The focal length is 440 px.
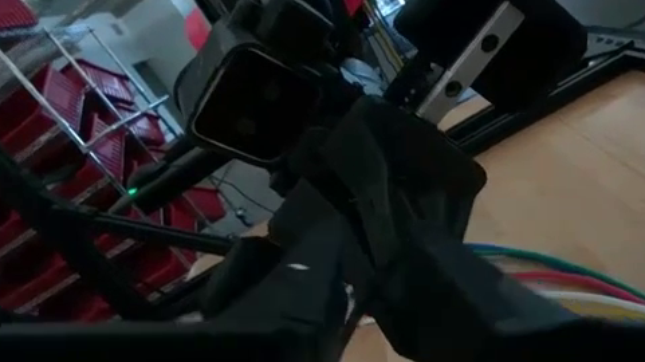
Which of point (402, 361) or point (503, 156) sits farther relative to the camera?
point (503, 156)

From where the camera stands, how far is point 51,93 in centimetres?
216.2

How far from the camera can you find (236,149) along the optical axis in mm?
186

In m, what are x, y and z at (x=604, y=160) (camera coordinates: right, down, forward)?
(0.250, -0.018, 0.376)

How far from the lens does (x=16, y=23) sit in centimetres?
225.2

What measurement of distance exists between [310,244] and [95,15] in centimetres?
472.8

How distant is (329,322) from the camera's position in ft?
0.245

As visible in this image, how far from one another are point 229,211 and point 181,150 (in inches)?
78.17

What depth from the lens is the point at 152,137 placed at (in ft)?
8.758

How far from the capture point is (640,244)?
0.288 m

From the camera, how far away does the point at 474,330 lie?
63mm

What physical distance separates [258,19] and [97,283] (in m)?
0.581

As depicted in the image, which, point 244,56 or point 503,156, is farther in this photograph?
point 503,156

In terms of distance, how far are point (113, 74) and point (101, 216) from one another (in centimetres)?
264.0

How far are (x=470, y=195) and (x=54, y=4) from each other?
488.9 centimetres

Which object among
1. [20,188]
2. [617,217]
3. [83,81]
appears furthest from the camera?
[83,81]

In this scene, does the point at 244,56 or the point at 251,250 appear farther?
the point at 251,250

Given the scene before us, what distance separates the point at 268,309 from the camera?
0.206 ft

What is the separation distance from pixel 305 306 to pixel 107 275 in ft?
2.116

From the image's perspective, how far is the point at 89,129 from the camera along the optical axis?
2.247 metres

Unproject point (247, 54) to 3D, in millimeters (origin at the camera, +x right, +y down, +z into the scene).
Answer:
(-29, -49, 166)

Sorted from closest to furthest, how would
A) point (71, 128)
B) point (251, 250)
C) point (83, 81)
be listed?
point (251, 250) < point (71, 128) < point (83, 81)

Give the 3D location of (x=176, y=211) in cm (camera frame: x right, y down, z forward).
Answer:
(-82.3, 16.9, 246.1)
